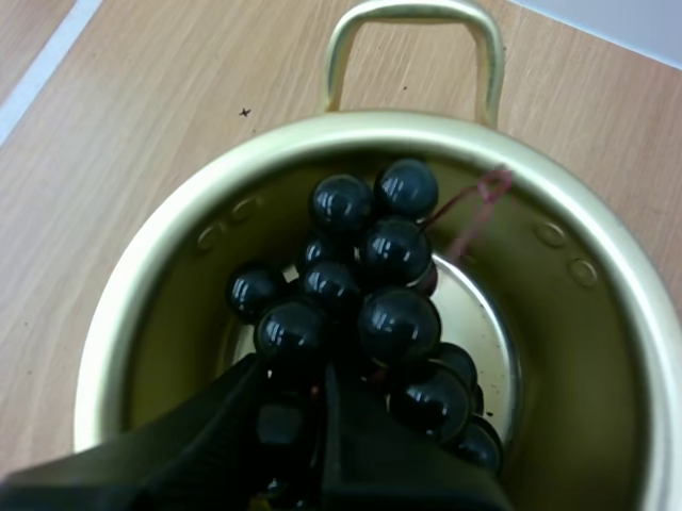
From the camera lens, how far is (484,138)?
11.9cm

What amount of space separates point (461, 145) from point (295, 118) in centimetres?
10.5

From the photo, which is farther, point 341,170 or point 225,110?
point 225,110

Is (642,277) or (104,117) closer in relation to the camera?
(642,277)

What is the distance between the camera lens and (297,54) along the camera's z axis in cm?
20.8

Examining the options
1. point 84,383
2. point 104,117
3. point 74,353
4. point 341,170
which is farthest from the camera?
point 104,117

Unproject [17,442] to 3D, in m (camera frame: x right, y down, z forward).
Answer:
(-0.137, 0.077, 0.171)

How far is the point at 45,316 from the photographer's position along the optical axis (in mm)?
182

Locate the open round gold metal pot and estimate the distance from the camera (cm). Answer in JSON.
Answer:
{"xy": [596, 224], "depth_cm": 11.4}

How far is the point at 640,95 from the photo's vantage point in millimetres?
202

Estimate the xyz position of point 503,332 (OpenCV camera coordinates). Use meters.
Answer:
(0.068, 0.031, 0.174)

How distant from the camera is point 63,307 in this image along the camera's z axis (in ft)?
0.600

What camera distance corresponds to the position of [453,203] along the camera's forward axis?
142 mm

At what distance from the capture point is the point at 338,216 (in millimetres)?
115

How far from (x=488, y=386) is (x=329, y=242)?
0.101 m

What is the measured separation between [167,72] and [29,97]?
6.9 cm

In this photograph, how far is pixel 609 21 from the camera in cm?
20.8

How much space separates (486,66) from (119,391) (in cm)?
13.7
